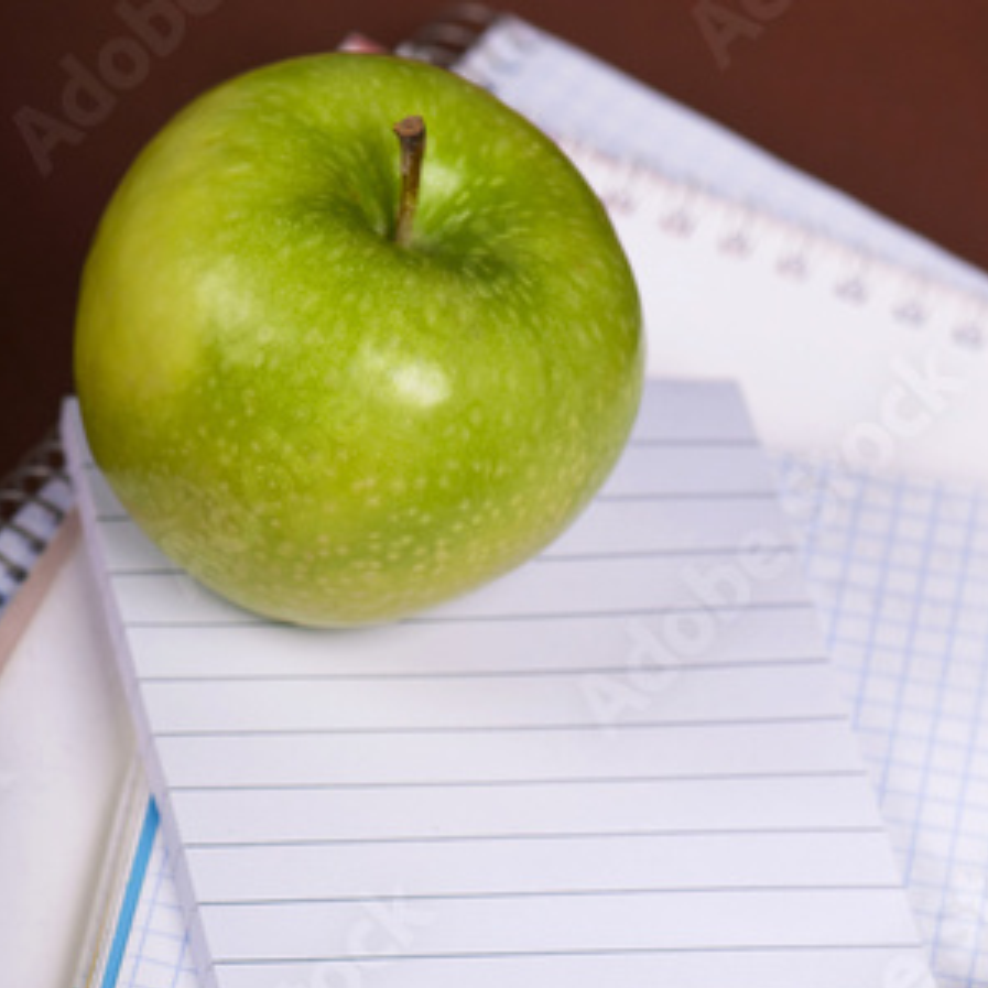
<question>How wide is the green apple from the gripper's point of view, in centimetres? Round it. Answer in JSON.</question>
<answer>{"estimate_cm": 8}</answer>
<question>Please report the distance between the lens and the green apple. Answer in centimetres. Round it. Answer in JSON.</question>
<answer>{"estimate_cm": 44}</answer>
